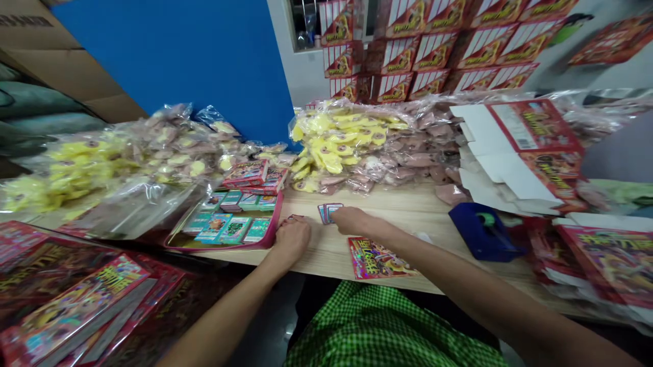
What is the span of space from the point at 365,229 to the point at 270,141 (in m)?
0.554

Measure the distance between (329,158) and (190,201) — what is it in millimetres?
470

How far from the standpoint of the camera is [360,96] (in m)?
1.133

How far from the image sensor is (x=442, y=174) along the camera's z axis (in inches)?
21.52

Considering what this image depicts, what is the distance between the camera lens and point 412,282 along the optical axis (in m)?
0.305

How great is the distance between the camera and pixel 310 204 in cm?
53.1

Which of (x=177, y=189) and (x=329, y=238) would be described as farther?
(x=177, y=189)

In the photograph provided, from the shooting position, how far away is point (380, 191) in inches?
21.19

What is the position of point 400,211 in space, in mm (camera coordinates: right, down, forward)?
(249, 115, 502)

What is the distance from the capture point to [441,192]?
499 millimetres

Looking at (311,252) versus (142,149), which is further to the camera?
(142,149)

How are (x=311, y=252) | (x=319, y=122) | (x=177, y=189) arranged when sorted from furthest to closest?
(x=177, y=189)
(x=319, y=122)
(x=311, y=252)

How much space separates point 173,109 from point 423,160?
0.887m

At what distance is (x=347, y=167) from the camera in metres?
0.574

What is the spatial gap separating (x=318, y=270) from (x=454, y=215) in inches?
15.48

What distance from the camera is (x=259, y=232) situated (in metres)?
0.405

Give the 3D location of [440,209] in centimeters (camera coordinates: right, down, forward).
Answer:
(35.4, 9.9, 47.6)

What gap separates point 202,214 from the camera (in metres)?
0.488

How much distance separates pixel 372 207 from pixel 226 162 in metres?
0.563

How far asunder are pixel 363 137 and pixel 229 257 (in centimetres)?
60.7

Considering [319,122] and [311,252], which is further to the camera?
[319,122]

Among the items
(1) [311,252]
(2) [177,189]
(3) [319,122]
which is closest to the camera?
(1) [311,252]

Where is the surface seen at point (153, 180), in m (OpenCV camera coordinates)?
(-0.589, -0.019, 0.563)
